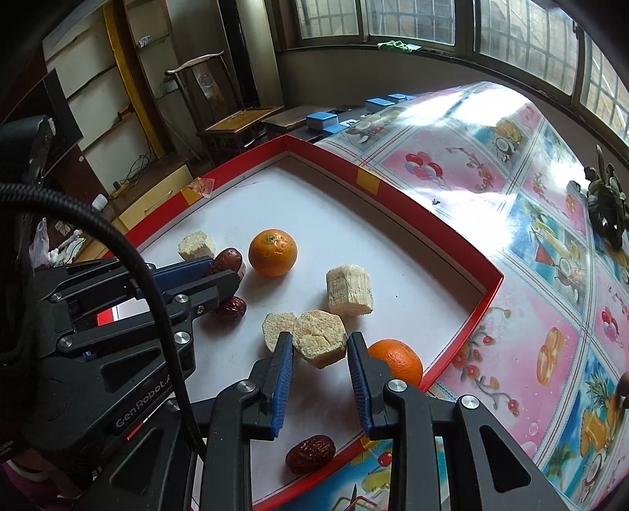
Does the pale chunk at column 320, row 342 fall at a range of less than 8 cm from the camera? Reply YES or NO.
NO
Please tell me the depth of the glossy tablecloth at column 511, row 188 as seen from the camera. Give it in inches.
8.6 in
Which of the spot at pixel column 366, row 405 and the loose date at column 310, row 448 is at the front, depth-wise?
The spot at pixel column 366, row 405
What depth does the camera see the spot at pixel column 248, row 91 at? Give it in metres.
1.291 m
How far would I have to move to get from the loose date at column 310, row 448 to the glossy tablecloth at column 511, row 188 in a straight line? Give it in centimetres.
34.3 cm
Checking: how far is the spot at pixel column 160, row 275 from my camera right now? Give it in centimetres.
11.8 cm
